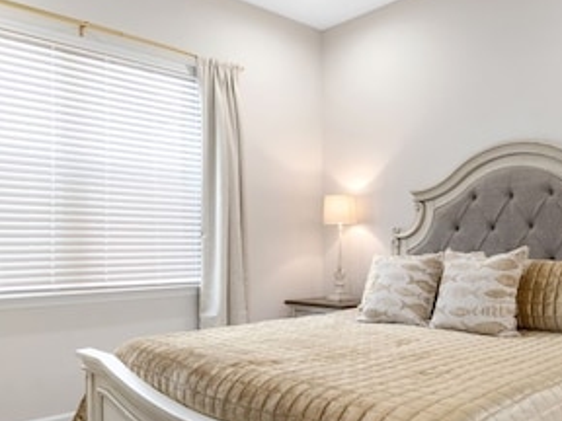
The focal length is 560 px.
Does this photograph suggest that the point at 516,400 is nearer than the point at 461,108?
Yes

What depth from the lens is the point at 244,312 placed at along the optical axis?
403 centimetres

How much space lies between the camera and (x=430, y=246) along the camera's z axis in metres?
3.59

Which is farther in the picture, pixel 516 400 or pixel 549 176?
pixel 549 176

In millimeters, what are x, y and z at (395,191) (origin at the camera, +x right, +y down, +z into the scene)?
(855, -137, 4084)

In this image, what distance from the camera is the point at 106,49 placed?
3787 millimetres

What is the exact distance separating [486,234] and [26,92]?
9.00 feet

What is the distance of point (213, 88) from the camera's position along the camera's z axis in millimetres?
4089

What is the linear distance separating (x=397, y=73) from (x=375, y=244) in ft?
4.23

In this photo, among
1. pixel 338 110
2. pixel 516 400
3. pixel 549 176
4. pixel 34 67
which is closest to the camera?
pixel 516 400

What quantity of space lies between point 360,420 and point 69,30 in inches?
122

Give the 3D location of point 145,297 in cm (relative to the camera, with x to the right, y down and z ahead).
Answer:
(-83, 57, 389)

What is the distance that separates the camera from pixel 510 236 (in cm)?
310

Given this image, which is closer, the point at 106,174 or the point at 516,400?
the point at 516,400

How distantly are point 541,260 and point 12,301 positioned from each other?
9.48 ft

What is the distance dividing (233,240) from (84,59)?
141 cm

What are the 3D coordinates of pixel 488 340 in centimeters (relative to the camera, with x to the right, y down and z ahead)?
(91, 57, 232)

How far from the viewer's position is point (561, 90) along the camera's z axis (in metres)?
3.05

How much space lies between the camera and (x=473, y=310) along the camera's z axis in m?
2.51

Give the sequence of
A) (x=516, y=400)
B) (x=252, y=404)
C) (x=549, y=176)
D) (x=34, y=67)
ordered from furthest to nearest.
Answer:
(x=34, y=67)
(x=549, y=176)
(x=252, y=404)
(x=516, y=400)

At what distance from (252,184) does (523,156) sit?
2.01 metres

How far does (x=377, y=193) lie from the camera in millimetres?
4232

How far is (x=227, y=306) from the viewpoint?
13.1ft
